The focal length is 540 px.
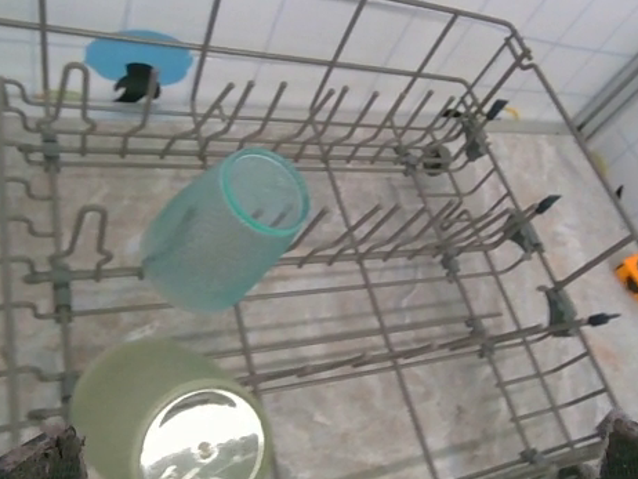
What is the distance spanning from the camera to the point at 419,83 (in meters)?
0.627

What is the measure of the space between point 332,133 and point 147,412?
0.409 meters

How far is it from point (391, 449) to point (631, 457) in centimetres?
33.5

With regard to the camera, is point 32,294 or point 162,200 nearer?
point 32,294

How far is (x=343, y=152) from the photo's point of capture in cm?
55.3

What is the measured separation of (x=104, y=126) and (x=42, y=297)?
0.186 meters

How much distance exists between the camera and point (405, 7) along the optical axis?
0.530 metres

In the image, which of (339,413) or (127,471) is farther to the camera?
(339,413)

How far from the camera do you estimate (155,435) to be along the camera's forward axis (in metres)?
0.205

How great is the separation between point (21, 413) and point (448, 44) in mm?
522

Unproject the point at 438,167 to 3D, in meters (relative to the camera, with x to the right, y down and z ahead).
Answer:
(0.122, -0.073, 0.554)

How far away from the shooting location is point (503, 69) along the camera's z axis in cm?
65.6

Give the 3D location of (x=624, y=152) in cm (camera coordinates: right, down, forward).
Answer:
(44.0, -12.5, 76.6)

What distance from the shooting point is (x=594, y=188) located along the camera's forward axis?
0.697 meters

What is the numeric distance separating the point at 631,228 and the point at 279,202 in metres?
0.258

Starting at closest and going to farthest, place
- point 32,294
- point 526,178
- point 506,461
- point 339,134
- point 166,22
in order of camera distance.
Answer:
point 32,294
point 506,461
point 166,22
point 339,134
point 526,178

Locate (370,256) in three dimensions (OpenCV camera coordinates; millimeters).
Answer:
(43, 14, 443)

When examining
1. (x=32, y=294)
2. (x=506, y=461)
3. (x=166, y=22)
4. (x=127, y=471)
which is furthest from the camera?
(x=166, y=22)

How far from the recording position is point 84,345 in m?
0.357

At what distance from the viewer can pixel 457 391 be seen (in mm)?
443

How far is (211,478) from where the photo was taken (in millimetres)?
212

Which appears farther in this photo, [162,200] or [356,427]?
[162,200]

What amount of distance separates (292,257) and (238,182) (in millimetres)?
150
